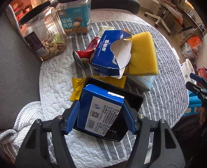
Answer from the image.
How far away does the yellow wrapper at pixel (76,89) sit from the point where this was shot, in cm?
17.1
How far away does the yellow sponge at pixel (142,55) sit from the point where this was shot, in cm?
12.8
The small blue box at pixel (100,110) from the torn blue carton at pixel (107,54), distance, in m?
0.105
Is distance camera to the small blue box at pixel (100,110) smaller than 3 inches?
no
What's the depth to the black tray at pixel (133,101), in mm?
137
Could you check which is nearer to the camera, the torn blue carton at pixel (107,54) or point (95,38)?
torn blue carton at pixel (107,54)
